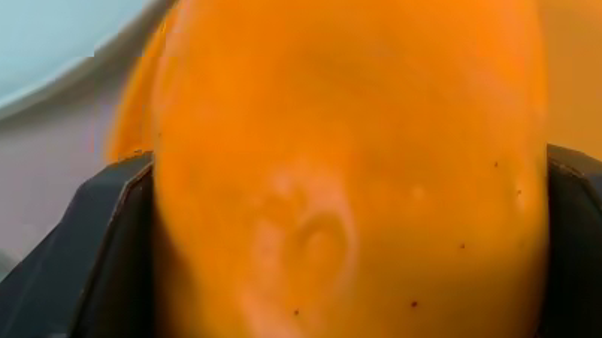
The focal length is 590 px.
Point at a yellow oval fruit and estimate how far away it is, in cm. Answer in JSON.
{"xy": [350, 97], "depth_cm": 6.8}
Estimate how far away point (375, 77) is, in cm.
6.9
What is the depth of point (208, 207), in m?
0.070
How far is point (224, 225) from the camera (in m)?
0.069
